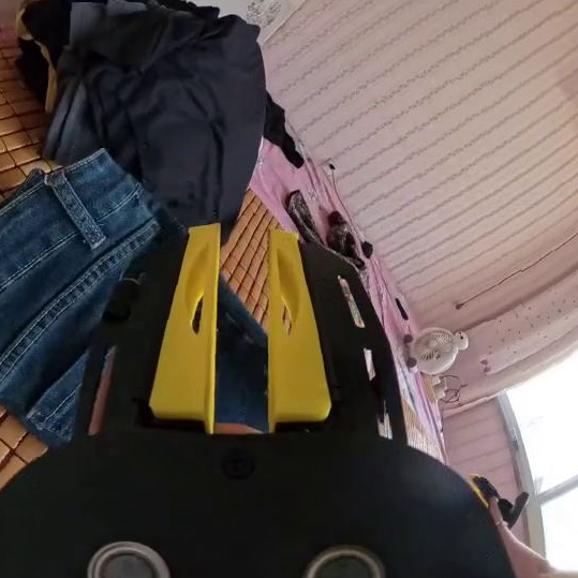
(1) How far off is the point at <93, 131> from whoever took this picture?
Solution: approx. 27.8 centimetres
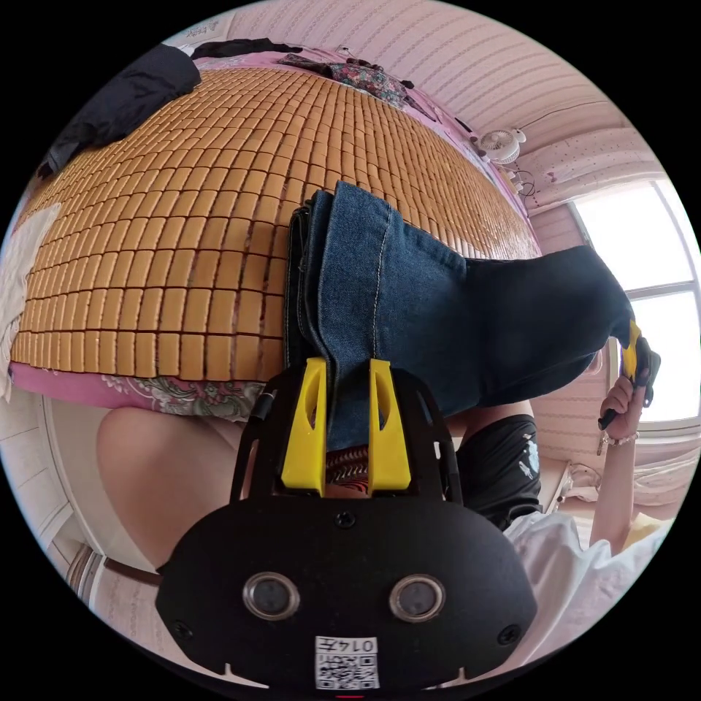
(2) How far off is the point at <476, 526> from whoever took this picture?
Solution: approx. 4.2 centimetres
